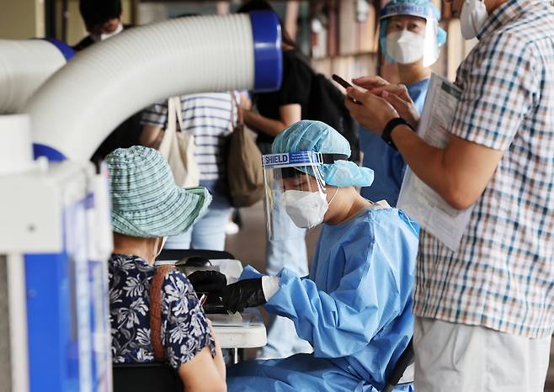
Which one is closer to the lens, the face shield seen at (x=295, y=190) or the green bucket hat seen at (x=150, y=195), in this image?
the green bucket hat

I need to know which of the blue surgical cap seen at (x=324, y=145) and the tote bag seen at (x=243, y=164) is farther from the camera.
the tote bag

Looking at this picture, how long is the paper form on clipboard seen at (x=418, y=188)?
31cm

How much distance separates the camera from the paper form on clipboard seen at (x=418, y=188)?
278cm

